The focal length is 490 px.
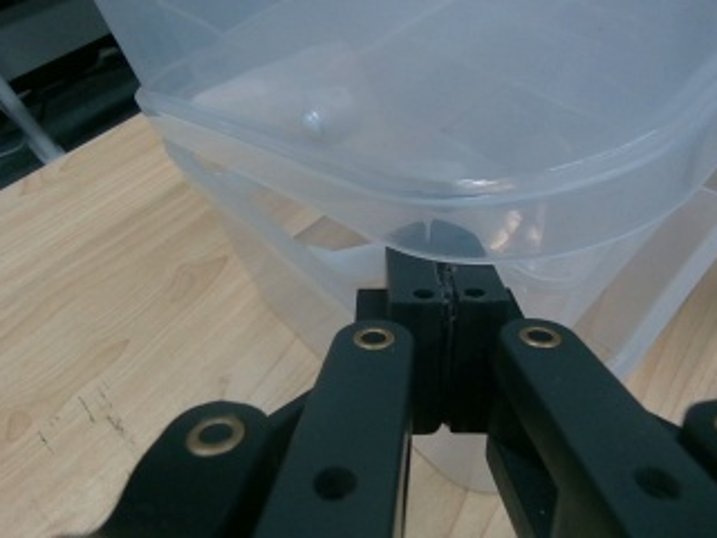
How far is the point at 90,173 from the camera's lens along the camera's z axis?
1.161 feet

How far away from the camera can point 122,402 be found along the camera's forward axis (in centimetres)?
23.6

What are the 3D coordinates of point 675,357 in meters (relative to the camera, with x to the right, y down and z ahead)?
(0.143, 0.040, 0.208)

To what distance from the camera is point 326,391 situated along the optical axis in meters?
0.066

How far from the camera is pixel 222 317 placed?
10.19 inches

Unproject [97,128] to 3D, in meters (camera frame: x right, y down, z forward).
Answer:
(-0.840, -0.453, 1.625)

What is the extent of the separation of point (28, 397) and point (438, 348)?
24.0 centimetres

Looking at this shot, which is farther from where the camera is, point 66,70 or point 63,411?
point 66,70

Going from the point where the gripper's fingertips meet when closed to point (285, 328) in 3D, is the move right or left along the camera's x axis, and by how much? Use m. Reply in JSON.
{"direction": "left", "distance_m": 0.054}

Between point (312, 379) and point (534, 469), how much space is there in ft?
0.543

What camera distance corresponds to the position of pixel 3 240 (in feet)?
1.053

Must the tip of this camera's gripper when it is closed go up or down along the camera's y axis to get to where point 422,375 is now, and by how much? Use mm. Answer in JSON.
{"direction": "down", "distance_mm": 17}

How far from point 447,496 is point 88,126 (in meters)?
1.806

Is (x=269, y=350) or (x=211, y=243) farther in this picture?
(x=211, y=243)

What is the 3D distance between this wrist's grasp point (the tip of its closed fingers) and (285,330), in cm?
15.0

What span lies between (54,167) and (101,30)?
138.3 cm

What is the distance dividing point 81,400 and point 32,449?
1.05 inches

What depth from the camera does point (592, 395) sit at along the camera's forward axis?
0.200ft

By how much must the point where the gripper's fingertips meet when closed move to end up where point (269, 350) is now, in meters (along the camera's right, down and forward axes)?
(-0.061, 0.038, 0.131)

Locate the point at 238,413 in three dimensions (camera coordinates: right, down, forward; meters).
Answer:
(-0.015, 0.019, 0.064)

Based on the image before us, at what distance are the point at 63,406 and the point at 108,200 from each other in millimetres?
147

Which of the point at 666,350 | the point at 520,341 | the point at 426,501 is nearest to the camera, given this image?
the point at 520,341

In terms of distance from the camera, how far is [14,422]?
238 mm

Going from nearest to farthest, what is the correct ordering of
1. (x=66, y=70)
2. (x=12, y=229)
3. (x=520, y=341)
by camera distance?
(x=520, y=341)
(x=12, y=229)
(x=66, y=70)

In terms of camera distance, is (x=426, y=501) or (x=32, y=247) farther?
(x=32, y=247)

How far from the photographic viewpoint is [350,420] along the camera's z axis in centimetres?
6.1

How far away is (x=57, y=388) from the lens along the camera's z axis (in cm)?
24.6
